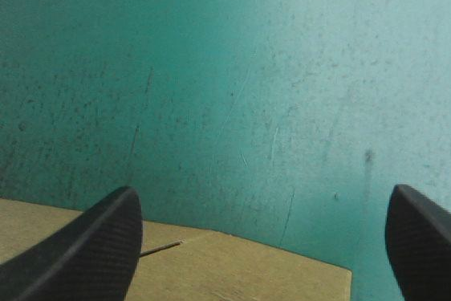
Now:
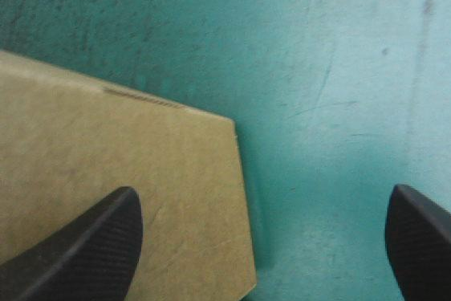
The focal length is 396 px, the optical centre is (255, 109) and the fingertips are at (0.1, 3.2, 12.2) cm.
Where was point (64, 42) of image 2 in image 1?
[51, 188]
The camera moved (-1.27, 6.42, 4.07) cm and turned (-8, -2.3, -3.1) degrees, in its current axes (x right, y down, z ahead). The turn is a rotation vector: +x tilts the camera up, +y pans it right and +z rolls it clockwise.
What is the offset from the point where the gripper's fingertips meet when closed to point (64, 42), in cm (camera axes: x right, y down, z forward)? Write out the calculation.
Match in image 1: (51, 188)
Lens distortion: small
Without the rotation = (51, 188) rotated by (8, 2.3, 3.1) degrees = (71, 120)
Disparity in y = 120 - 42 = 78 px
Pixels from centre = 120 - 109 = 11 px
Depth = (focal length * move down - pixels from centre * move ahead) / disparity = (396 * 6.42 - 11 * 4.07) / 78 = (2542.32 - 44.77) / 78 = 2497.55 / 78 = 32.0 cm
Right of the camera = (x - centre x) * depth / focal length = (64 - 255) * 32.0 / 396 = -15.4 cm
Down from the camera = (y - centre y) * depth / focal length = (42 - 109) * 32.0 / 396 = -5.4 cm
Offset = (right, down, depth) - fingertips = (-15.4, -5.4, 32.0) - (0.1, 3.2, 12.2) = (-15.5, -8.6, 19.8) cm
Between the fingers? no
